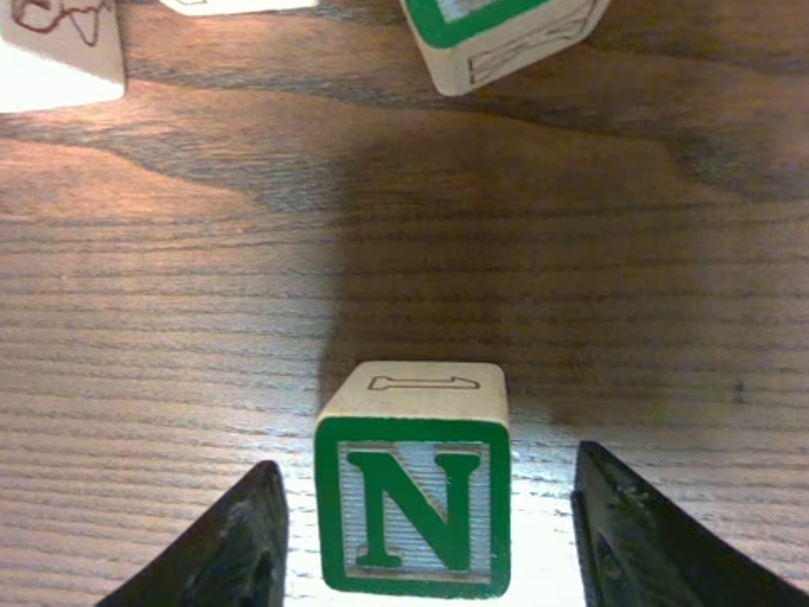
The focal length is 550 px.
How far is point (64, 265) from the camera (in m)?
0.116
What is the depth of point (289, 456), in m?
0.117
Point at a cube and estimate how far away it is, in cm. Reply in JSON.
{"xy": [413, 420], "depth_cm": 8.1}
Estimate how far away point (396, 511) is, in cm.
8.3
